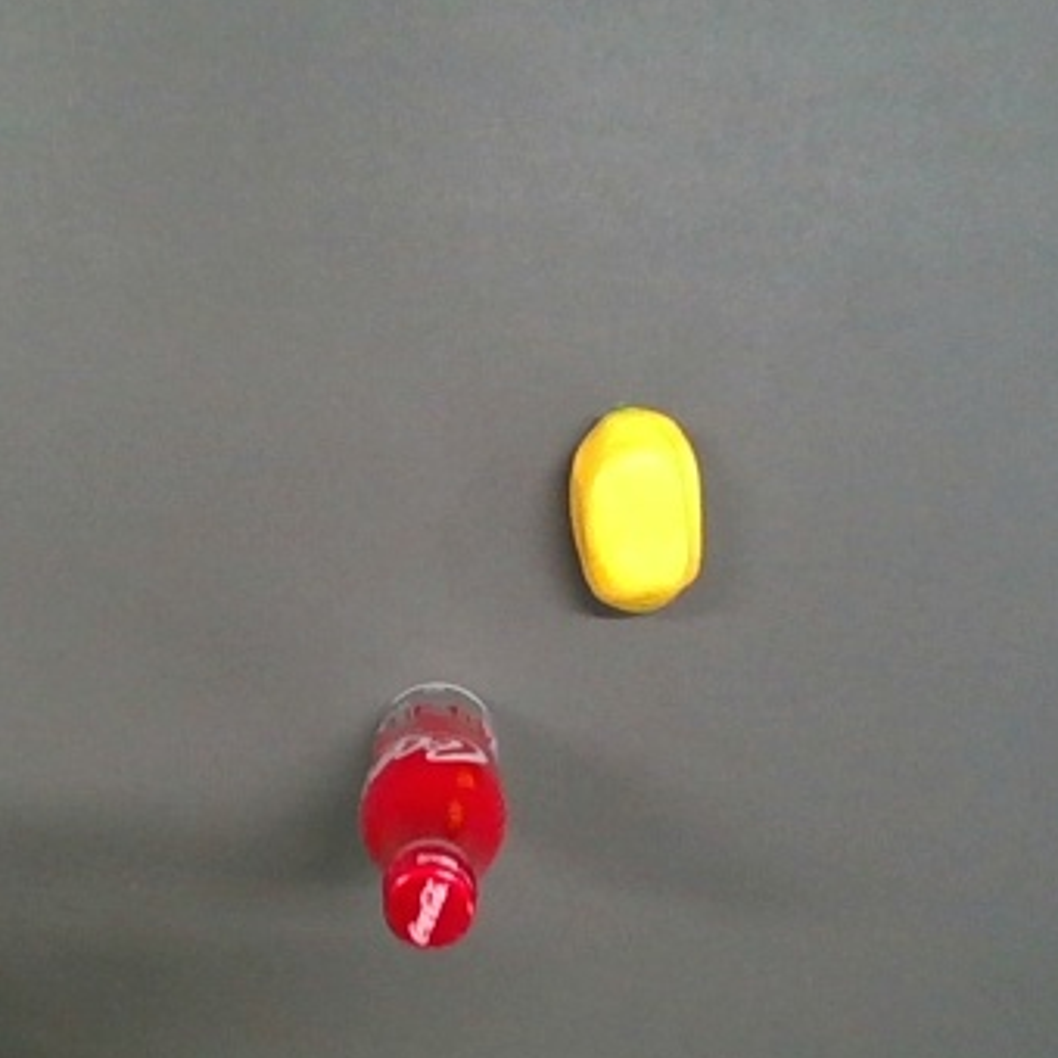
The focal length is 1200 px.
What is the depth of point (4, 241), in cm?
48.9
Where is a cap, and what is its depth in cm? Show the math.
Position in the image: (427, 882)
Opposite edges: (430, 844), (430, 947)
Span in pixels = 947 - 844 = 103 px
Actual span: about 3.0 cm
Distance from the camera = focal length * actual span / span in pixels = 1200 * 3.0 / 103 = 35.0 cm
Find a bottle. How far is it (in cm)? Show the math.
Position in the image: (434, 801)
Opposite edges: (362, 816), (505, 816)
Span in pixels = 505 - 362 = 143 px
Actual span: about 4.9 cm
Distance from the camera = focal length * actual span / span in pixels = 1200 * 4.9 / 143 = 41.1 cm
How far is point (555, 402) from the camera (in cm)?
50.1
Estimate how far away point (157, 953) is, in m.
0.558
